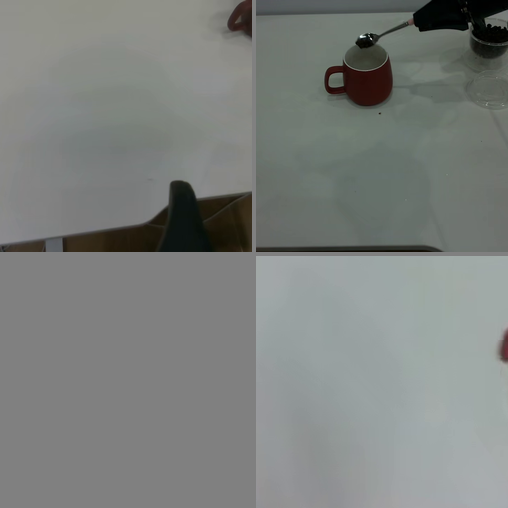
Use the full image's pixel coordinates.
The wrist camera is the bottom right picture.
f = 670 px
The depth of the surface at (273, 292) minus the depth of the surface at (404, 362) comes out to 229 mm.
Relative to the camera, the surface at (439, 339) sits at a depth of 442 mm.
Measured point to point, the surface at (421, 411) and the surface at (430, 286) are 88 mm apart.
Comparing the surface at (307, 370) with the surface at (421, 411), the object at greater depth is the surface at (307, 370).
The surface at (430, 286) is at a depth of 463 mm.
A straight line from the surface at (439, 339) to the surface at (476, 336) would be 36 mm long.
The camera depth at the surface at (476, 336) is 412 mm.
